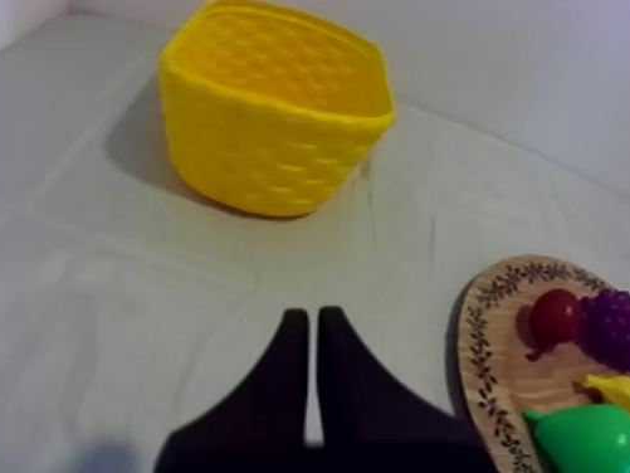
whats closer to the camera the spot at pixel x=99, y=66 or the spot at pixel x=10, y=332
=> The spot at pixel x=10, y=332.
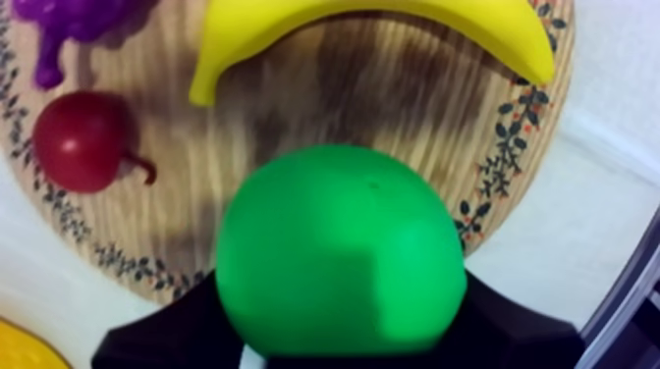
whats closer to the camera the spot at pixel x=214, y=35 or the spot at pixel x=340, y=37
=> The spot at pixel x=214, y=35.
